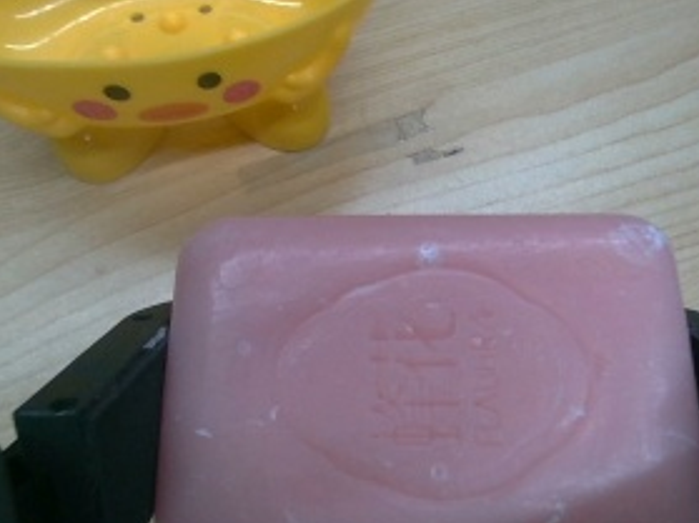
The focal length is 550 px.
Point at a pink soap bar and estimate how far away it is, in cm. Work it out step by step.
Location: (434, 419)
Edges: (167, 399), (696, 394)
Size in the image = √((696 − 167)² + (399 − 394)²) = 529 px
Actual size ≈ 7.3 cm
Depth = focal length × actual size / size in the image = 550 × 7.3 / 529 = 7.6 cm
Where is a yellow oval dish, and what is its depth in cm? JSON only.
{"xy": [98, 68], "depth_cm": 11.7}
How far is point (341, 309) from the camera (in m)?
0.075
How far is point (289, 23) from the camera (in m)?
0.124
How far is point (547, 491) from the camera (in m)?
0.070
